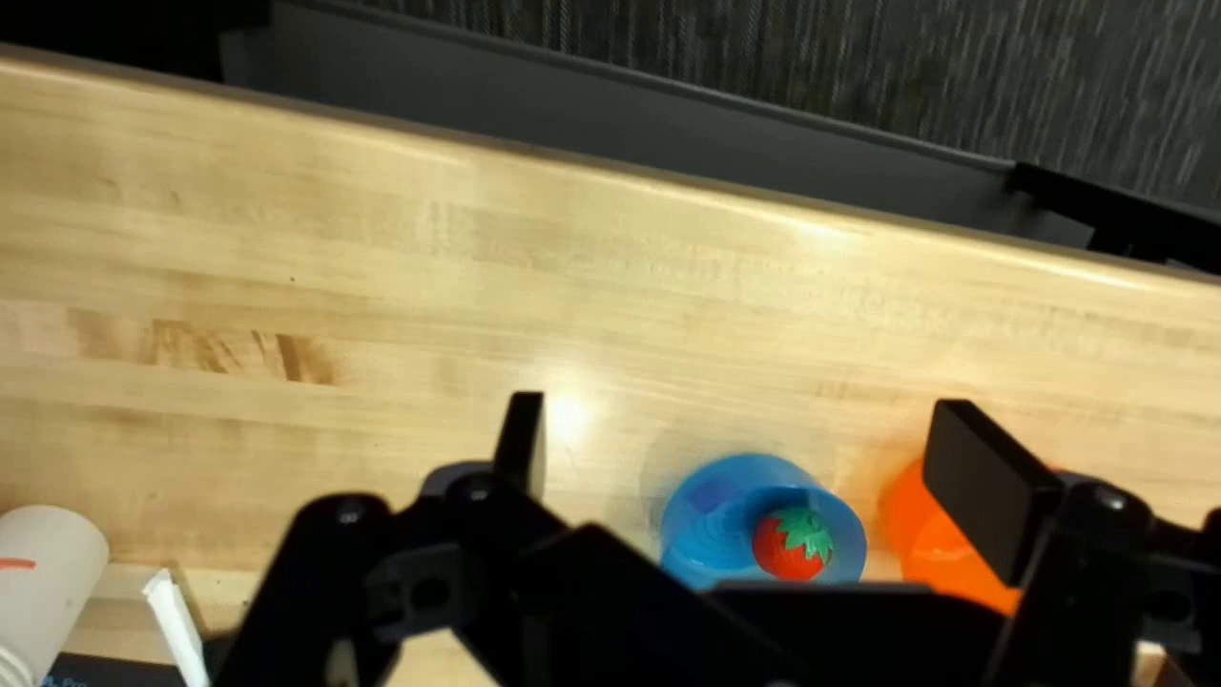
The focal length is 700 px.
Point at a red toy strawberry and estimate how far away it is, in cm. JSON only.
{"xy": [790, 542], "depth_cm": 39.1}
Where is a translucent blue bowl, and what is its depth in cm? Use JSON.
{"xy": [748, 485], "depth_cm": 37.9}
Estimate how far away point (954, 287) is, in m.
0.37
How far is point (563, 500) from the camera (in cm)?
40.2
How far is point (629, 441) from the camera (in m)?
0.39
